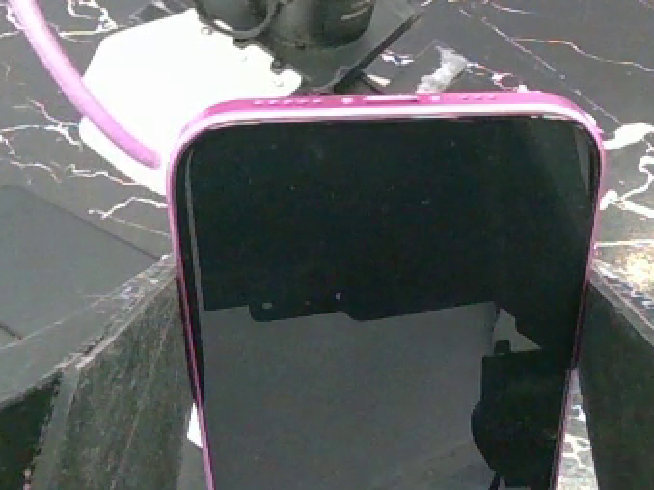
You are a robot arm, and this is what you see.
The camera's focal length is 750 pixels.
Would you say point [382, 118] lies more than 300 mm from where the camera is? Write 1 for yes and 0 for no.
0

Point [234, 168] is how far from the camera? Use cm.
Maybe 11.9 cm.

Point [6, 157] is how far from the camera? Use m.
I'd estimate 0.490 m.

